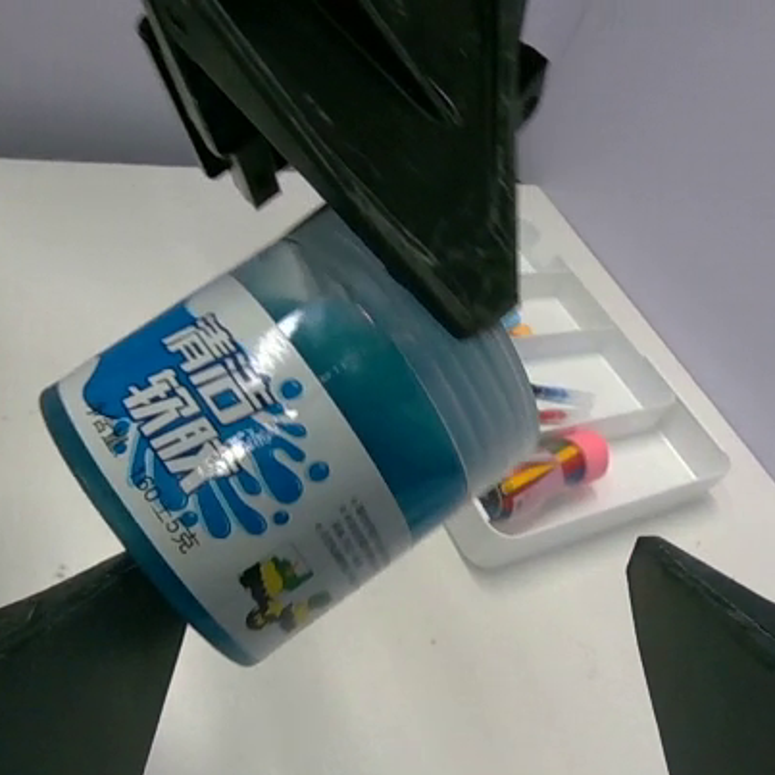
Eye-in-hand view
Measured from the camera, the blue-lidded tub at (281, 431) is 11.7 cm away.
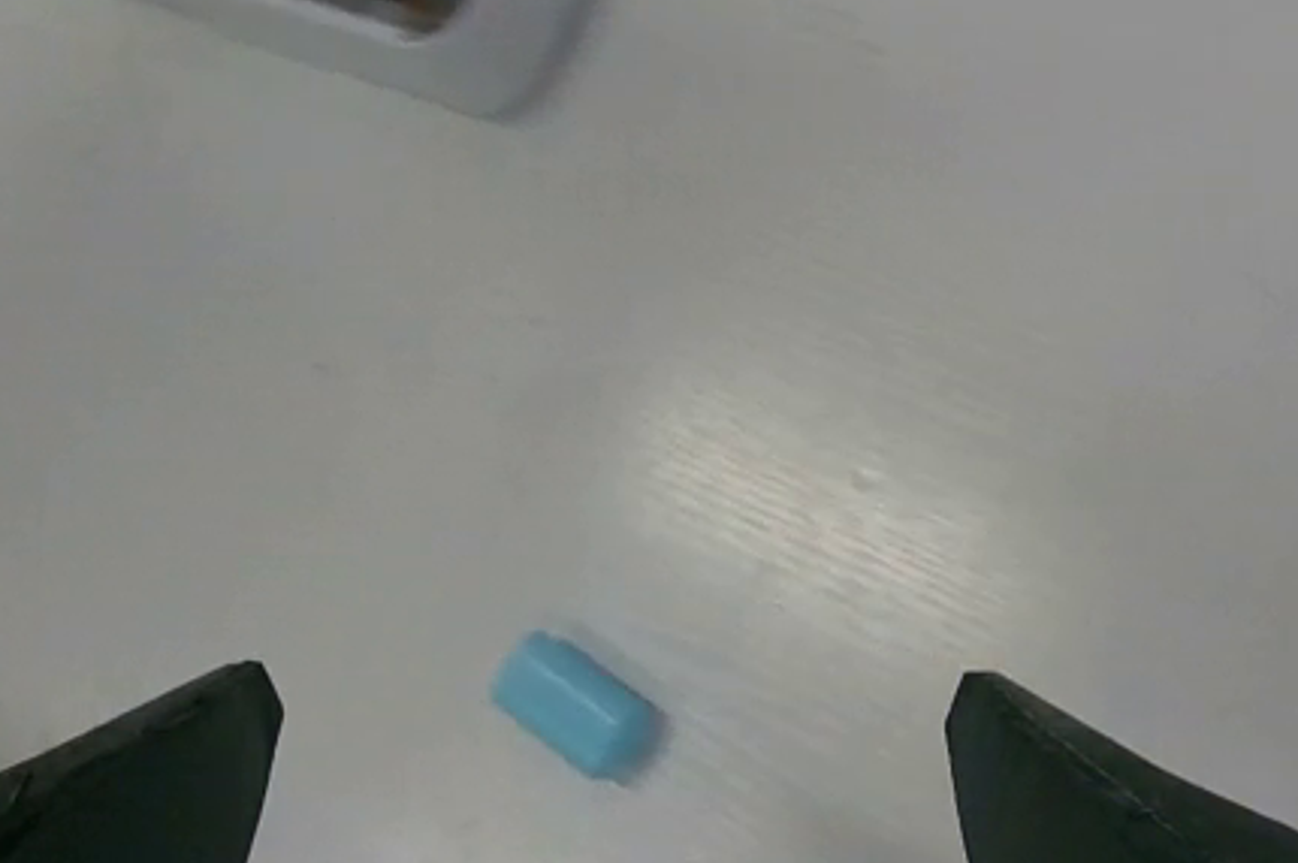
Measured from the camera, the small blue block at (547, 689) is 31.2 cm away.
